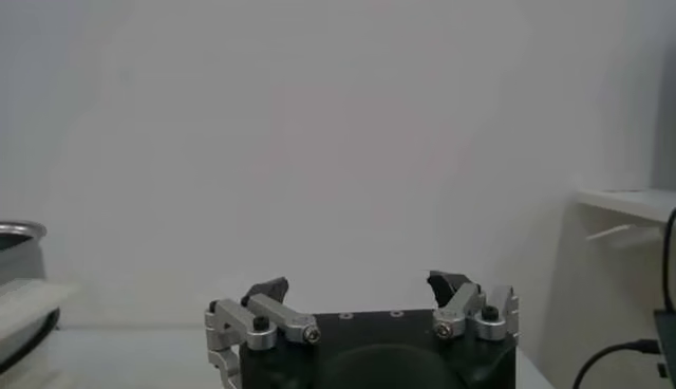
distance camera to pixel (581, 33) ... 505 mm.
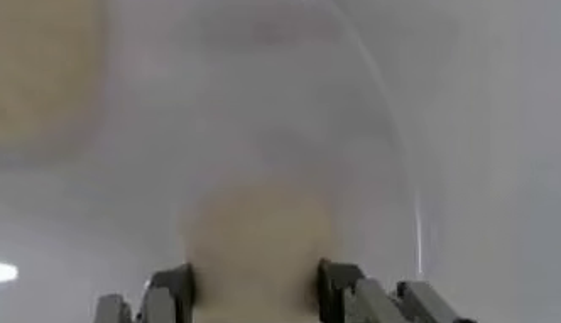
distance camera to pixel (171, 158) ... 238 mm.
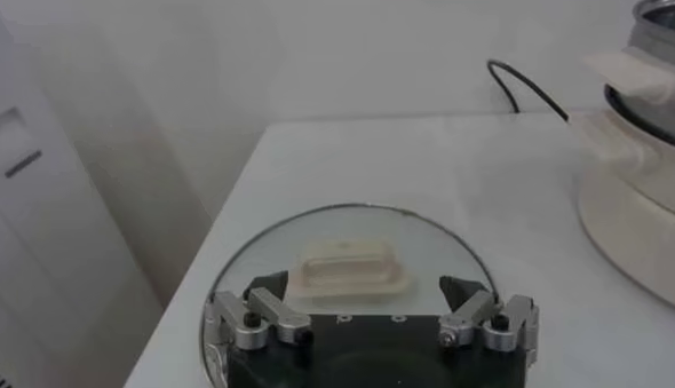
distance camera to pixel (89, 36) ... 627 mm.
